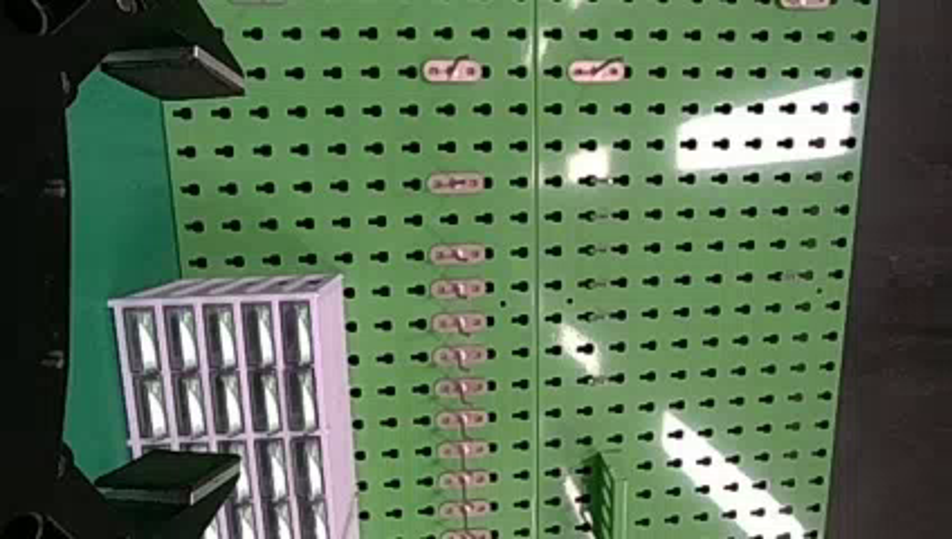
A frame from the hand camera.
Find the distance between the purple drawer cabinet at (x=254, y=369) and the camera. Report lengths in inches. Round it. 21 inches.
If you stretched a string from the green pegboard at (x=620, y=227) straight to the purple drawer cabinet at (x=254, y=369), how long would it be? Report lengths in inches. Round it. 20 inches.
